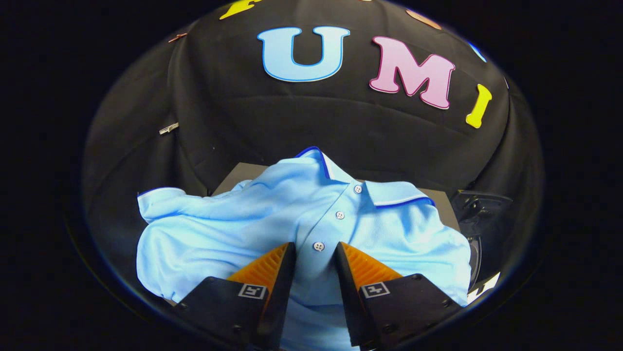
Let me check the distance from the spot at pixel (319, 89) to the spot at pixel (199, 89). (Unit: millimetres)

546 millimetres.

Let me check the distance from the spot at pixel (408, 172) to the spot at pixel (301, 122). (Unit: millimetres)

598 millimetres.

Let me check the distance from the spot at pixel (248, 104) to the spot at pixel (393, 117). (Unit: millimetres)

587 millimetres.

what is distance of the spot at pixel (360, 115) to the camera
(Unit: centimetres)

56 centimetres.

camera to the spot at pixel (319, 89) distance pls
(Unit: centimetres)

49 centimetres.

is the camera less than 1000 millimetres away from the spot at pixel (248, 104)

Yes.

